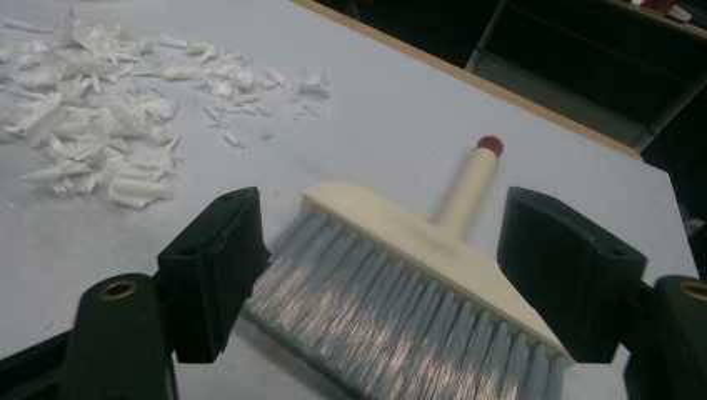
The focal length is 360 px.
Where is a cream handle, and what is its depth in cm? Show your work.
Pixel: (464, 195)
Endpoints: (458, 178), (485, 191)
Span in the image = sqrt((485 - 458)^2 + (191 - 178)^2) = 30 px
Actual span: about 2.2 cm
Depth = focal length * actual span / span in the image = 360 * 2.2 / 30 = 26.4 cm
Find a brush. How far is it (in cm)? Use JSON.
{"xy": [389, 304], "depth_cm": 18.0}
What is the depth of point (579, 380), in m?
0.187
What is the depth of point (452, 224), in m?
0.245
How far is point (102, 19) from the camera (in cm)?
32.7
